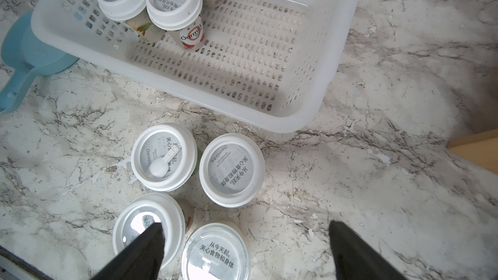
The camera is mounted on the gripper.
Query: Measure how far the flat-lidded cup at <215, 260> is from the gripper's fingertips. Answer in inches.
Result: Roughly 5 in.
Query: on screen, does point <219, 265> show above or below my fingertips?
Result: Point <219, 265> appears below the fingertips in the picture.
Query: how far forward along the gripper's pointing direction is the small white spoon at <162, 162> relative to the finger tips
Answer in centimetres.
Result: Close to 11 cm.
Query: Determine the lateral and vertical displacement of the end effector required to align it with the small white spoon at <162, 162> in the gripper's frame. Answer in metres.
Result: It's 0.09 m left and 0.04 m down.
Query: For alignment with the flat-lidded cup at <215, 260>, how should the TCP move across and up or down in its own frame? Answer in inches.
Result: It's 1 in left and 4 in down.
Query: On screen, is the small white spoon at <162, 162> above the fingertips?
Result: Yes.
